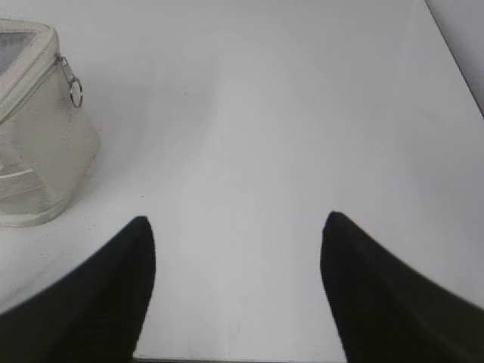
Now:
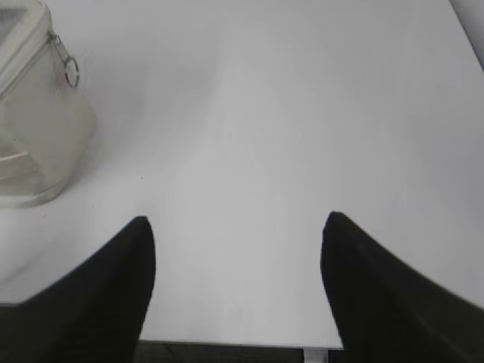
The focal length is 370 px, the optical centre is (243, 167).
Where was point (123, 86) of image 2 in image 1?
[125, 108]
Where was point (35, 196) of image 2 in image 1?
[38, 214]
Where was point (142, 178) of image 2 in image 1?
[143, 195]
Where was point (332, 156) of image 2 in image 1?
[329, 173]
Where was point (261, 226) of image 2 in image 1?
[261, 242]
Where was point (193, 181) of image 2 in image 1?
[193, 198]
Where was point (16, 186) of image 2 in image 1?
[19, 204]
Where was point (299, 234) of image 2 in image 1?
[298, 249]
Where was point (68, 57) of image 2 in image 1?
[73, 78]
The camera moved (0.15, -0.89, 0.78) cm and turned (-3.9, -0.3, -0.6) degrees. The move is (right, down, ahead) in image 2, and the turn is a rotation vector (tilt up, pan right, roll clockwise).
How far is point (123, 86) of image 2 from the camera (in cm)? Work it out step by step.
Same point in image 1: (125, 108)
Lens distortion: small
Without the rotation = (125, 108) rotated by (3.9, 0.3, 0.6) degrees = (126, 81)
Shift in y = 81 - 86 = -5 px, too small to triangulate
Depth ≈ 46.0 cm
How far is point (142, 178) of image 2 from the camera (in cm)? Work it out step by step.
Same point in image 1: (143, 195)
Lens distortion: small
Without the rotation = (143, 195) rotated by (3.9, 0.3, 0.6) degrees = (145, 169)
Shift in y = 169 - 178 = -9 px, too small to triangulate
Depth ≈ 39.1 cm
